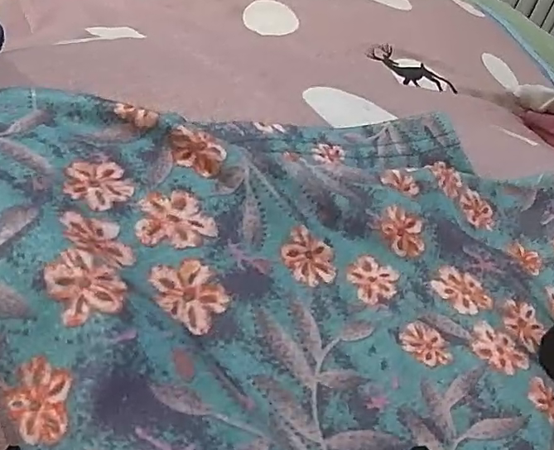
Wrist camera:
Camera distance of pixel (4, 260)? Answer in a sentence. I'd estimate 9.4 cm.
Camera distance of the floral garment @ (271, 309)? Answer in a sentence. I'd estimate 12.4 cm.
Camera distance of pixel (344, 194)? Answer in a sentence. I'd estimate 16.8 cm.
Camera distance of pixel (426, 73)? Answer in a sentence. I'd estimate 59.9 cm.
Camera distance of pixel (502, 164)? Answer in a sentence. I'd estimate 36.8 cm.
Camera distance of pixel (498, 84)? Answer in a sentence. I'd estimate 64.0 cm.
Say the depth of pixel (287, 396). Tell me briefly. 10.7 cm from the camera.
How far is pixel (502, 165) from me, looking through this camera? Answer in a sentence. The depth is 36.5 cm.
